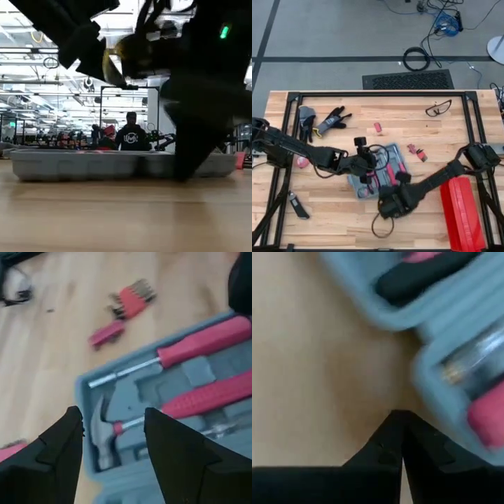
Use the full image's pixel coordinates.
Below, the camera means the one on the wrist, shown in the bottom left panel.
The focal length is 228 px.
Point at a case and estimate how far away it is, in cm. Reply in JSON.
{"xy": [198, 371], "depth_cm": 21.5}
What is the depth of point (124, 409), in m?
0.232
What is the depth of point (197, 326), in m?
0.236
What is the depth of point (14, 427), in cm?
31.9
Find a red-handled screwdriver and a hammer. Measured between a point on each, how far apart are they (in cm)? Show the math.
Red-handled screwdriver: at (178, 353), depth ~ 22.5 cm
Hammer: at (105, 435), depth ~ 22.5 cm
Offset across the image ~ 10.9 cm
Depth offset = 22.5 - 22.5 = 0.0 cm
Distance = sqrt(offset across the image**2 + depth offset**2) = sqrt(10.9**2 + 0.0**2) = 10.9 cm
